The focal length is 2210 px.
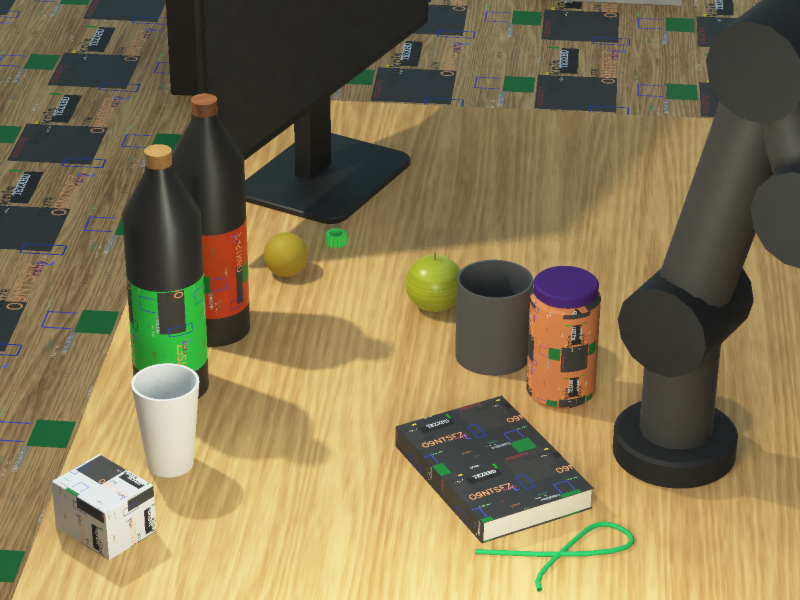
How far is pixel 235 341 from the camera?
8.786 ft

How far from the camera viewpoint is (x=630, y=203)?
9.785 feet

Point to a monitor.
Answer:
[294, 83]

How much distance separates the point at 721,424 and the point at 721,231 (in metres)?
0.295

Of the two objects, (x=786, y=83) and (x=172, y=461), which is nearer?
(x=786, y=83)

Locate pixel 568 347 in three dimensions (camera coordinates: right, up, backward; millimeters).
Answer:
(192, -54, -2509)

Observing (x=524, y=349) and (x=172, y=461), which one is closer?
(x=172, y=461)

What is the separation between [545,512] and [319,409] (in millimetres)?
329

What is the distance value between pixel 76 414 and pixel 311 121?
1050 mm

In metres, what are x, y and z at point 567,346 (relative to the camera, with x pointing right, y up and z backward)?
(0.190, -0.053, -2.509)

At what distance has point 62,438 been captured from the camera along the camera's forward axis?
12.323 ft

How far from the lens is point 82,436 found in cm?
250.8

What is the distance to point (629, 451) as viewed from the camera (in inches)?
95.78

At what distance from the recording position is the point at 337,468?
2457 millimetres

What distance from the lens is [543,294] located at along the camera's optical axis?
2.490 m

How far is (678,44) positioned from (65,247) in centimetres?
161.4

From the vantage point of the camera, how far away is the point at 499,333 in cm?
258.8

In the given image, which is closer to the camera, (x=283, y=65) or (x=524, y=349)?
(x=524, y=349)
